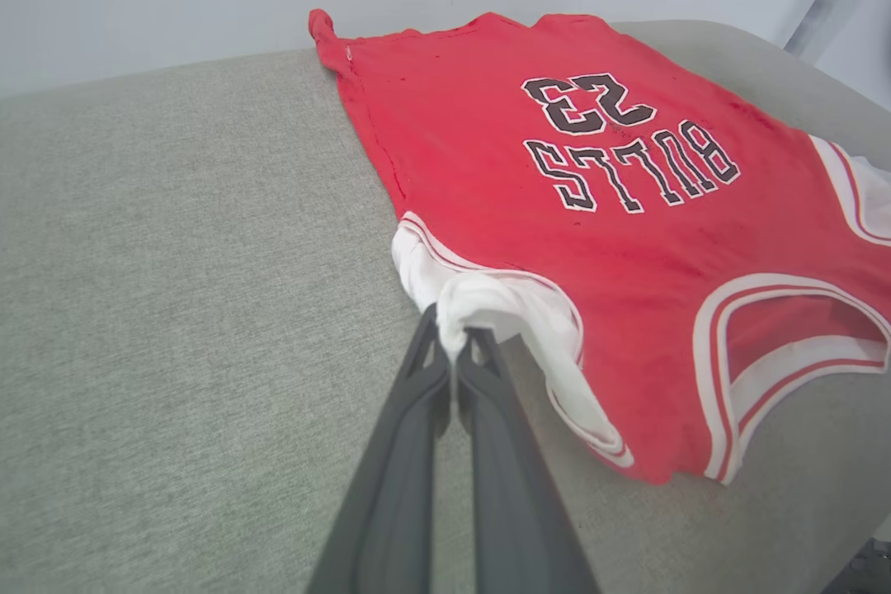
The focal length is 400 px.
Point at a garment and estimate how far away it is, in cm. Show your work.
Position in the image: (709, 265)
Edge pixels: (350, 117), (867, 371)
Size in the image = sqrt((867 - 350)^2 + (371 - 117)^2) = 576 px
Real size: about 35.6 cm
Distance = focal length * real size / size in the image = 400 * 35.6 / 576 = 24.7 cm
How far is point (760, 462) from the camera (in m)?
0.184
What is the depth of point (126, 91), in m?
0.288
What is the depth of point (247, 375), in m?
0.169
